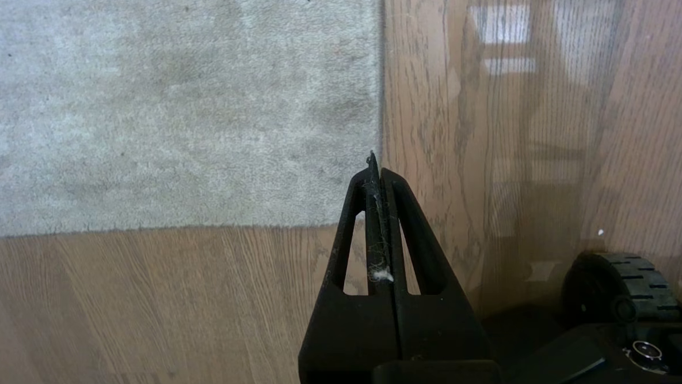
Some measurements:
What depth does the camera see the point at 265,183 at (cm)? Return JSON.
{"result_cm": 48.5}
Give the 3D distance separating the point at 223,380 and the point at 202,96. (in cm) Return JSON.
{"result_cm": 47.8}
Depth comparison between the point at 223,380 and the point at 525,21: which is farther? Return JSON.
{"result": "point at 223,380"}
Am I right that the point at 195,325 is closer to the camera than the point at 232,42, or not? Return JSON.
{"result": false}
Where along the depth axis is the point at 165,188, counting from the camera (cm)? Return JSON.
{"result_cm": 50.3}
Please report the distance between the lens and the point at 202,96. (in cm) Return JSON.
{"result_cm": 45.7}
